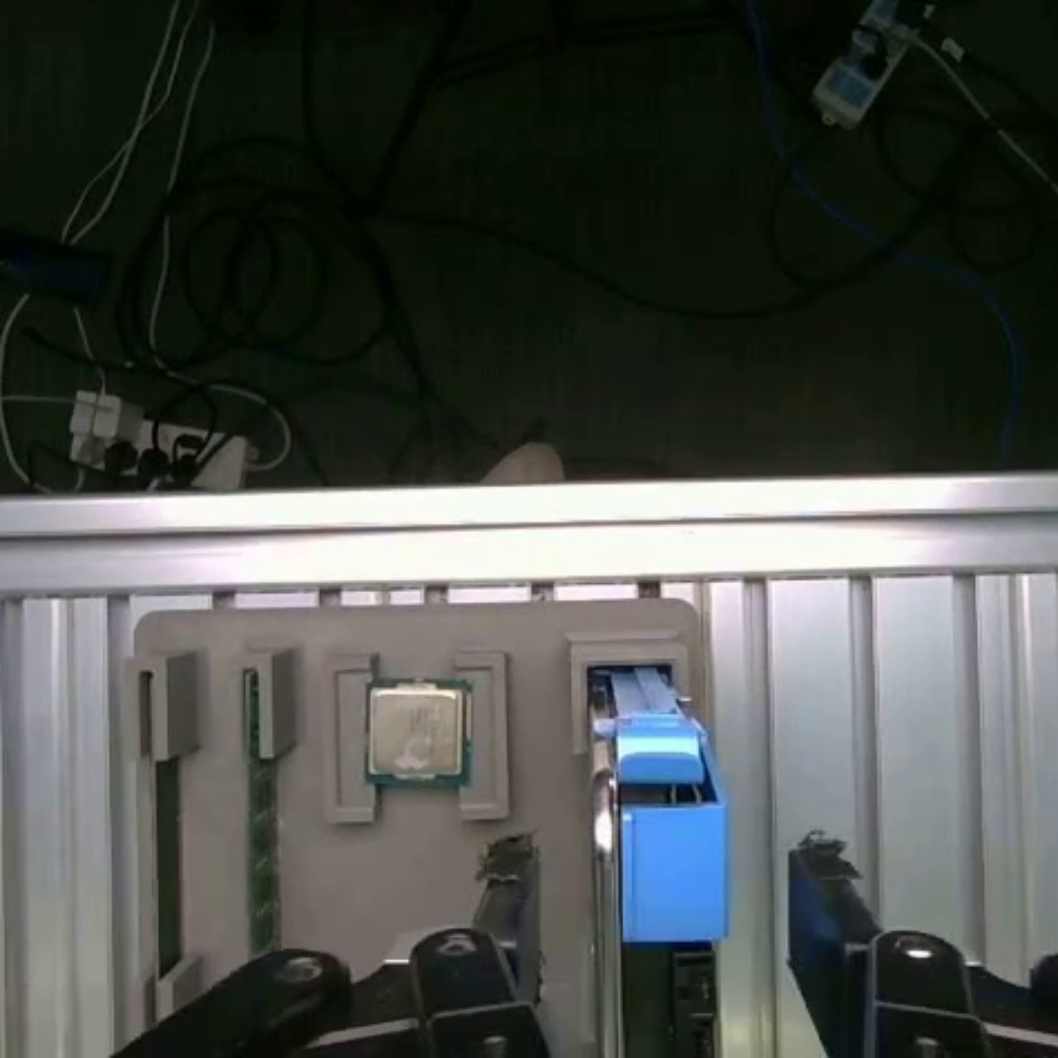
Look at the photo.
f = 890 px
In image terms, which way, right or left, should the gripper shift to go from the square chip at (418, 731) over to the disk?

Right.

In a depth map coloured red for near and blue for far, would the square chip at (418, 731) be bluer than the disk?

Yes.

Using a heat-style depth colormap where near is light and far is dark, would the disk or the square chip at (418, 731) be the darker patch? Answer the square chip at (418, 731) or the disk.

The square chip.

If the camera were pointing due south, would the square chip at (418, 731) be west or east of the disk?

East.

